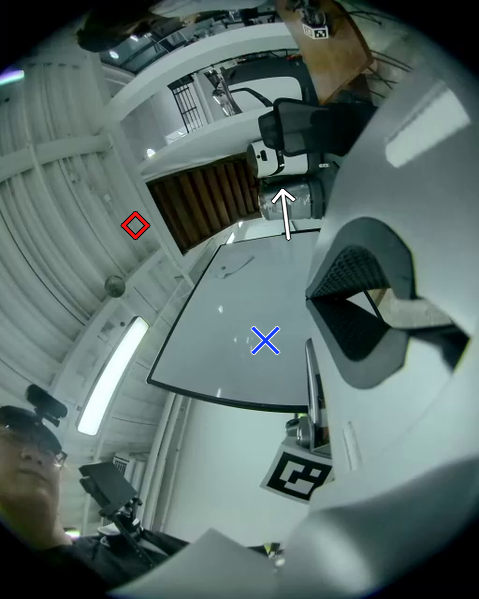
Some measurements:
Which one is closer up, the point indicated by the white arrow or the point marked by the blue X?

The point marked by the blue X

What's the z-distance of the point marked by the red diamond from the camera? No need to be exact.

59in

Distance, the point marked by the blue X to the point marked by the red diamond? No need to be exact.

82in

